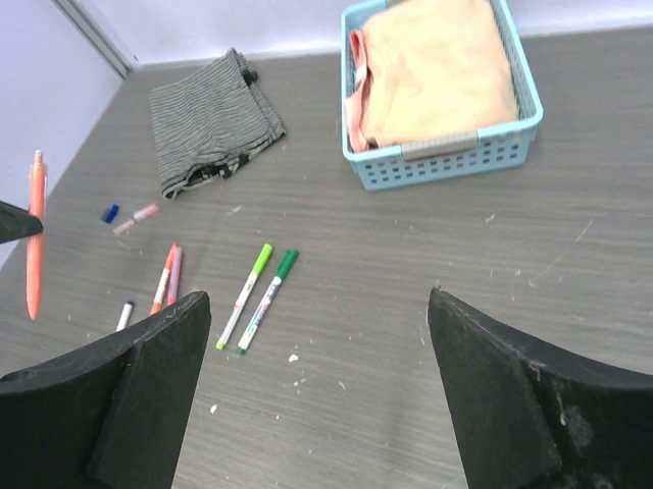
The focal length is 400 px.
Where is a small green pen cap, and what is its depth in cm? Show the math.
Location: (291, 255)
Endpoints: (279, 276), (294, 250)
Span in the image = sqrt((294 - 279)**2 + (276 - 250)**2) = 30 px
Physical span ~ 3.8 cm
Distance = focal length * physical span / span in the image = 400 * 3.8 / 30 = 50.7 cm
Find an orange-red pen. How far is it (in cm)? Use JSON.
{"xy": [39, 170], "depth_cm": 32.9}
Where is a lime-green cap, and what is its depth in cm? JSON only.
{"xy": [266, 252], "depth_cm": 51.1}
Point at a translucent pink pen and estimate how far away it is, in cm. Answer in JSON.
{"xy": [173, 289], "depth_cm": 53.7}
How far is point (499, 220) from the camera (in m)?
0.447
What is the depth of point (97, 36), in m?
0.835
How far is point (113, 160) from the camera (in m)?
0.732
